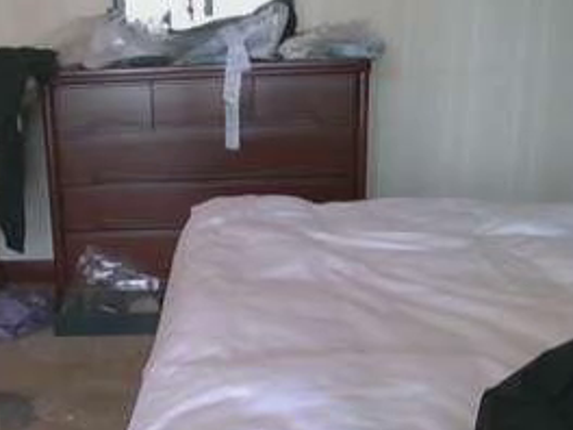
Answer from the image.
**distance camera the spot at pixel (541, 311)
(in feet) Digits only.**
3.3

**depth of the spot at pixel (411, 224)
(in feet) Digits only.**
5.0

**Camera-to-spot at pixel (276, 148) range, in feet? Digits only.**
10.4

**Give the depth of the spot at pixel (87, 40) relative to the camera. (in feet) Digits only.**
10.3

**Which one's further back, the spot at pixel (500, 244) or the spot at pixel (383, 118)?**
spot at pixel (383, 118)

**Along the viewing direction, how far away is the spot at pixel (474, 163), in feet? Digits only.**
12.3

